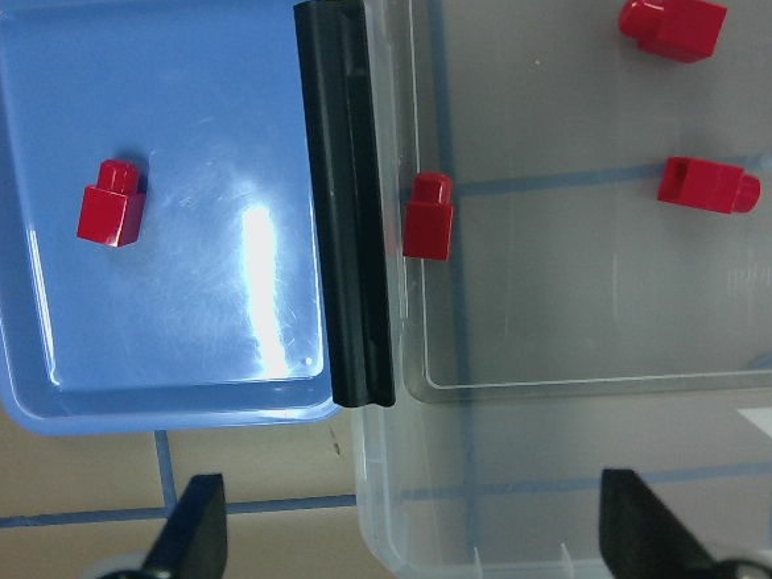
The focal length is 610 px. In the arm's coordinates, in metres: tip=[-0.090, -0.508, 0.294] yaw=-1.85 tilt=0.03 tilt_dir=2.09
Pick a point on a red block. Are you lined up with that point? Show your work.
Red block: at (676, 25)
Going straight down, the gripper lands at: (395, 359)
Gap right in the picture ≈ 0.183 m
Gap up in the picture ≈ 0.172 m
Picture right, in the arm's axes = (cos(yaw), sin(yaw)) = (cos(-1.85), sin(-1.85)) = (-0.276, -0.961)
Picture up, in the arm's axes = (-sin(yaw), cos(yaw)) = (0.961, -0.276)
Move = gap right × picture right + gap up × picture up = 0.183 × (-0.276, -0.961) + 0.172 × (0.961, -0.276) = (0.115, -0.223) m
Goal = tip + move = (-0.090, -0.508) + (0.115, -0.223) = (0.025, -0.731) m
Length of the move = √(0.115² + (-0.223)²) = 0.251 m
Lined up (within 0.02 m)? 0.251 ≥ 0.02, so no
